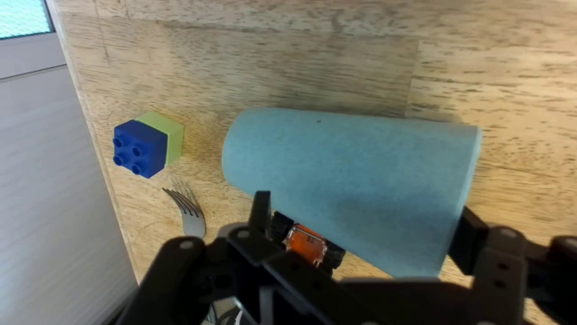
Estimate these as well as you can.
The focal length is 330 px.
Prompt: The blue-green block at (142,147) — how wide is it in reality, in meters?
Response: 0.053 m

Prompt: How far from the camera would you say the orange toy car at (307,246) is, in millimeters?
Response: 217 mm

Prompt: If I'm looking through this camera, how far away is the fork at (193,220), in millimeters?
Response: 306 mm

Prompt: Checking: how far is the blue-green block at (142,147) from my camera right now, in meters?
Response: 0.235 m

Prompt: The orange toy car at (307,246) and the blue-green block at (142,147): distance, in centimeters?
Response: 13.4 cm

